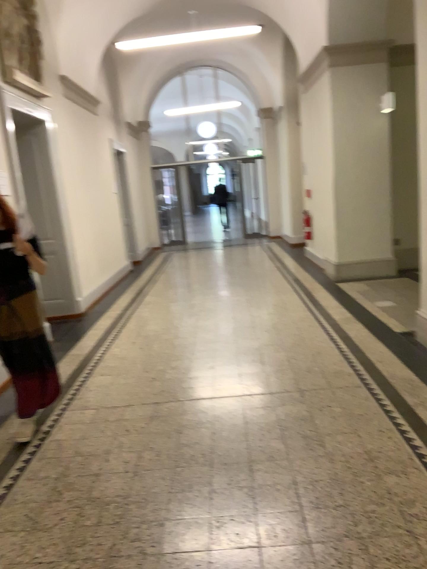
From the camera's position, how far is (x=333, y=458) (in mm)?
2436

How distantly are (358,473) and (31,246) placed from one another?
2.35 m

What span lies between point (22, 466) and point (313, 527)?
1.61 metres

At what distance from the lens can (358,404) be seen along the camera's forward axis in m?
2.95

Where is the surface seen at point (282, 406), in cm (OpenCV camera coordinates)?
(43, 79, 304)

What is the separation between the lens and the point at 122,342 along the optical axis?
15.5 feet

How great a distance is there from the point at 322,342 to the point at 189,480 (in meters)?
2.11

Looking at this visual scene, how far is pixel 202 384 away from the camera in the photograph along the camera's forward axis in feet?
11.5

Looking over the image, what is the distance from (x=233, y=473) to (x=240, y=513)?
30 cm

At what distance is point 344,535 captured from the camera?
75.3 inches

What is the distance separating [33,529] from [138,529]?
49cm

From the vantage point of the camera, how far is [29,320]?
10.1ft

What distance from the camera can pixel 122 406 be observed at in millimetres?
3273

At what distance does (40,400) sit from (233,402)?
1260 millimetres

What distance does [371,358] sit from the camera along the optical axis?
366 cm

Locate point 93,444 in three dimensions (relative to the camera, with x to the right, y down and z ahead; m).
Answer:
(-0.71, 0.95, 2.80)

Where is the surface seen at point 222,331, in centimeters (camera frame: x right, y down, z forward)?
(8, 48, 477)

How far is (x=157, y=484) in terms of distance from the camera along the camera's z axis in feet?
7.73
